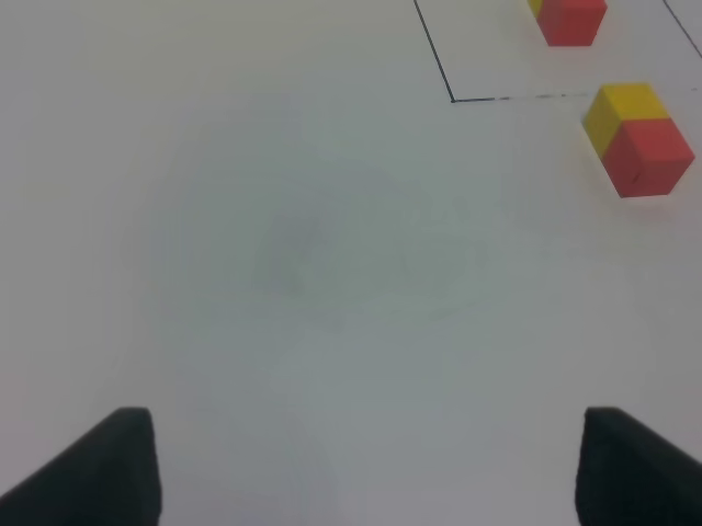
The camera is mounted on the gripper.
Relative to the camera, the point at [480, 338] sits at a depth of 40.3 cm.
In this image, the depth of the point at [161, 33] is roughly 56.3 cm.
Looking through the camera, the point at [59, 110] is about 49.8 cm away.
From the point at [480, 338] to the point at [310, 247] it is 12.4 cm.
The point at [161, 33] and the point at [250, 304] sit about 28.8 cm from each other.
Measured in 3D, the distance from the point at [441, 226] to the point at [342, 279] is 8.4 cm.
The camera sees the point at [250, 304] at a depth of 40.5 cm.
